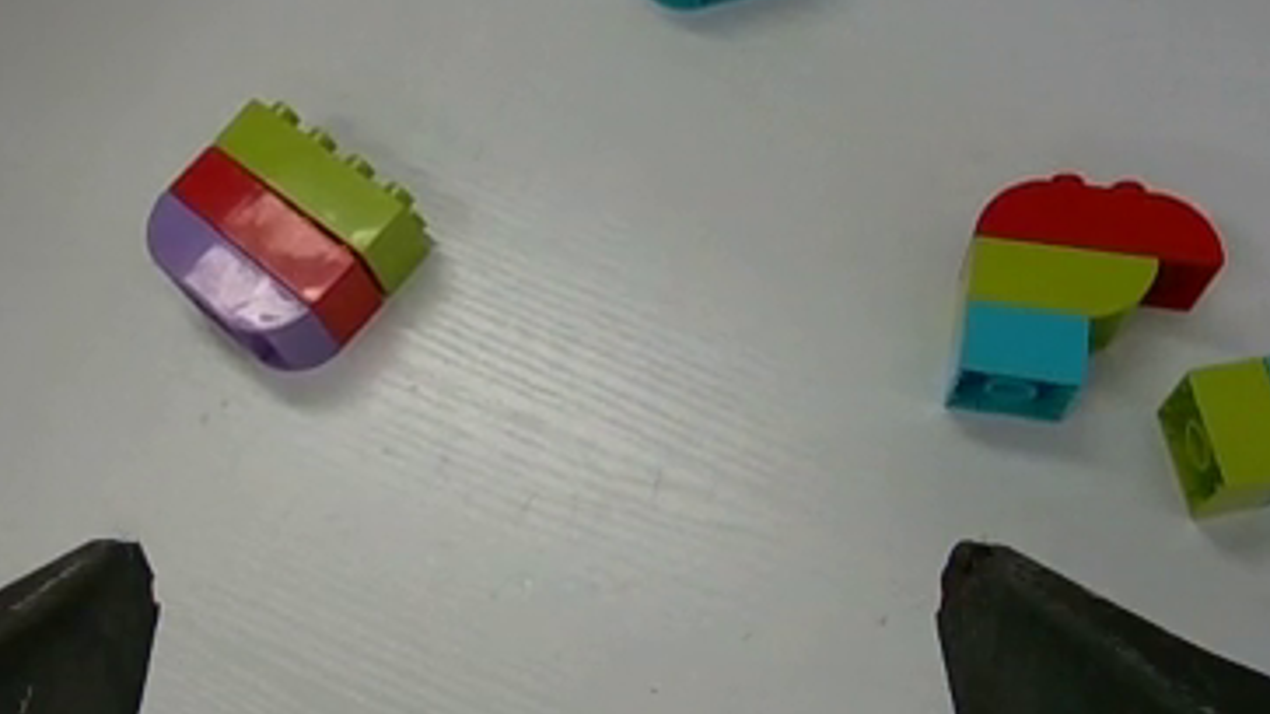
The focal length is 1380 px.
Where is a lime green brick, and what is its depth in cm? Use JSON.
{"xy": [295, 159], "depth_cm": 40.4}
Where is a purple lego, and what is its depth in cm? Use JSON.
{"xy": [218, 278], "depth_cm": 39.4}
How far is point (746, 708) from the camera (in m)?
0.361
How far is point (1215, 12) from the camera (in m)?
0.411
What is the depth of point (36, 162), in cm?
45.6
